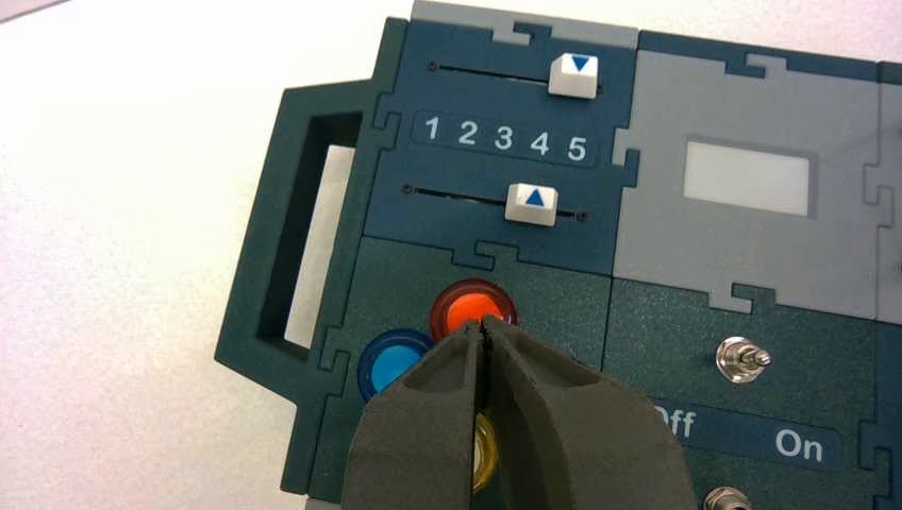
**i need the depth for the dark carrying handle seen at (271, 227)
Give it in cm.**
I'd say 18.8 centimetres.

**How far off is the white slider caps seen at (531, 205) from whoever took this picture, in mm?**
The white slider caps seen at (531, 205) sits about 170 millimetres away.

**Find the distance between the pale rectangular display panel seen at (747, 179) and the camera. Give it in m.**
Estimated at 0.185 metres.

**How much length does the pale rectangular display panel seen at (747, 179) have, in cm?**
5.0 centimetres end to end.

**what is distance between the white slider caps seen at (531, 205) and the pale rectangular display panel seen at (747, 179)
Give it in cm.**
Somewhere around 9.3 centimetres.

